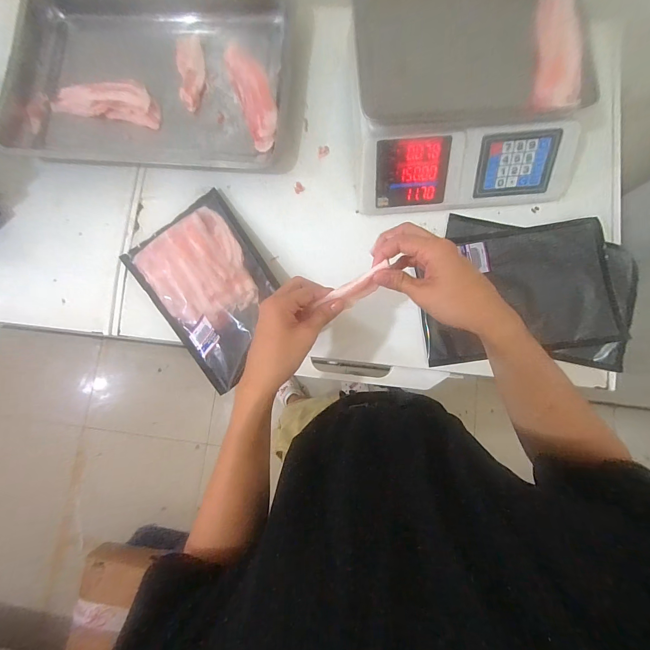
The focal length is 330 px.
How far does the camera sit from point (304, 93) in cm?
58.6

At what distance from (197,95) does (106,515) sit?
1.83 m

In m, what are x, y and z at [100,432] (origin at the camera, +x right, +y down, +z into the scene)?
(-1.074, 0.516, 1.588)

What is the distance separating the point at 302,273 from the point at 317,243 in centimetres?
5.8

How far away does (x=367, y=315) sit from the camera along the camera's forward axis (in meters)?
0.55

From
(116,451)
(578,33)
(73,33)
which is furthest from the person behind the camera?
(116,451)

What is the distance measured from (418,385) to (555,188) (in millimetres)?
387

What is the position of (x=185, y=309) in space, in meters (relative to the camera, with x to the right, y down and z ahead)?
(-0.228, -0.025, 0.538)

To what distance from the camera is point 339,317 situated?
1.805 ft

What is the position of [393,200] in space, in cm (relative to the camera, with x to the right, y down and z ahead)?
(11.2, -20.3, 53.9)

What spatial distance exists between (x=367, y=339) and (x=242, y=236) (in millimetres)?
269

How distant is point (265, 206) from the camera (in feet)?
1.87

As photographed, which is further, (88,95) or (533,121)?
(88,95)

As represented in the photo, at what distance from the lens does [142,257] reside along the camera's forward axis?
1.794 feet

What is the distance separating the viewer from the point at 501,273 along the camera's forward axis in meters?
0.54

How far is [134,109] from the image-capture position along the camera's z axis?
57.8 centimetres

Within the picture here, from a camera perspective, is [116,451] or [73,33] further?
[116,451]

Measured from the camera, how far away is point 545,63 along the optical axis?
46.1 cm

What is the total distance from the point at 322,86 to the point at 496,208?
1.211 ft

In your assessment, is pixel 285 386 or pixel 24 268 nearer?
pixel 24 268

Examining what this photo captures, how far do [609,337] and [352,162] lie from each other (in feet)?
1.63

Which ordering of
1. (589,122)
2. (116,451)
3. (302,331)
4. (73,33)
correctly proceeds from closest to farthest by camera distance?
(302,331)
(589,122)
(73,33)
(116,451)

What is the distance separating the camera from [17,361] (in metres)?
1.47
